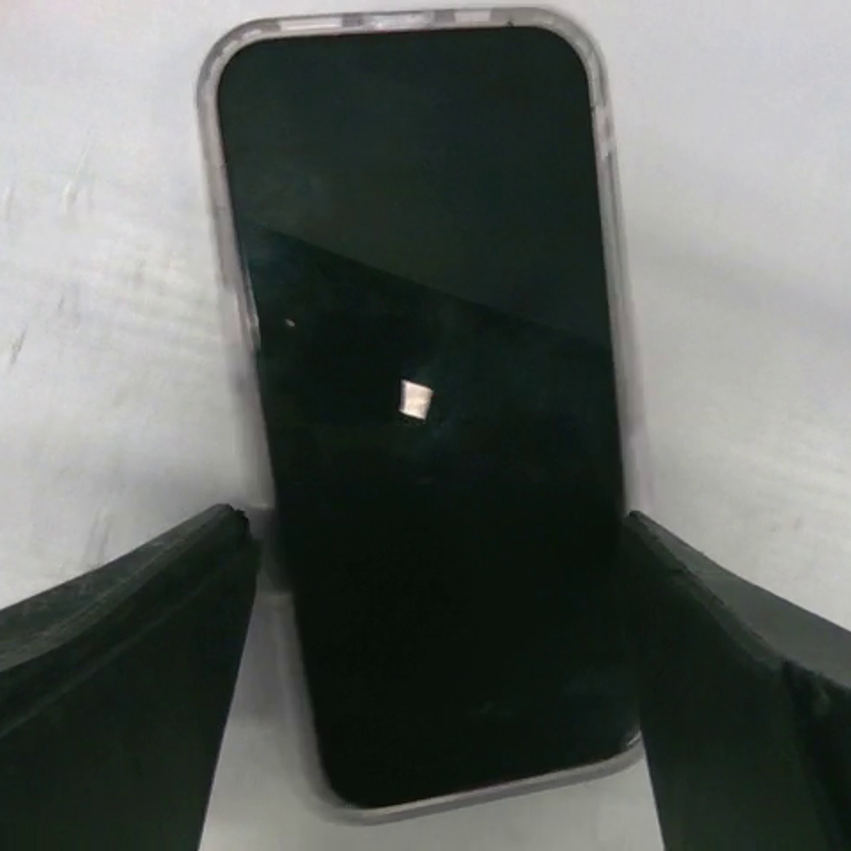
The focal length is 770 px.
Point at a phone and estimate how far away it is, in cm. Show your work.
Location: (410, 146)
Edges: (262, 425), (624, 380)
Size in pixels = √((624 - 262)² + (425 - 380)²) = 365 px
Actual size ≈ 7.2 cm
Depth = focal length × actual size / size in pixels = 770 × 7.2 / 365 = 15.2 cm
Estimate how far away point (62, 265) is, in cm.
14.4
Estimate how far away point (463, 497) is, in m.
0.154
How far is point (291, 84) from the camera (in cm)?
14.1
